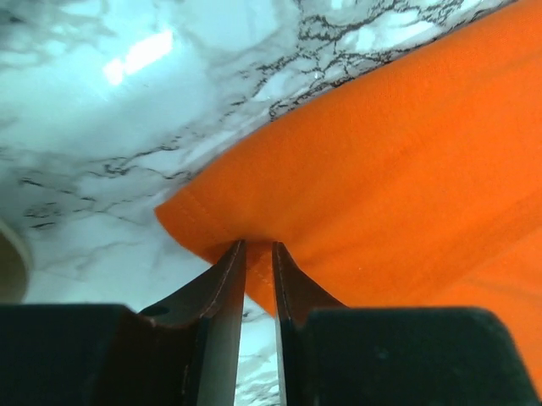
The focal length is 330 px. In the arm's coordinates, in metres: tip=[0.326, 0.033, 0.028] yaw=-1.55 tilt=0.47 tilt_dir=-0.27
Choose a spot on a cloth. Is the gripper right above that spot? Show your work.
Cloth: pixel (398, 185)
Going straight down, the gripper lands at: (257, 240)
Error right in the picture ~ 0.068 m
Error up in the picture ~ 0.024 m
Picture right, in the arm's axes = (cos(yaw), sin(yaw)) = (cos(-1.55), sin(-1.55)) = (0.021, -1.000)
Picture up, in the arm's axes = (-sin(yaw), cos(yaw)) = (1.000, 0.021)
Move = error right * picture right + error up * picture up = 0.068 * (0.021, -1.000) + 0.024 * (1.000, 0.021) = (0.025, -0.067) m
New position = tip + move = (0.326, 0.033) + (0.025, -0.067) = (0.351, -0.034) m
Distance to move = sqrt(0.025**2 + (-0.067)**2) = 0.072 m
Lined up (within 0.02 m)? 0.072 >= 0.02, so no
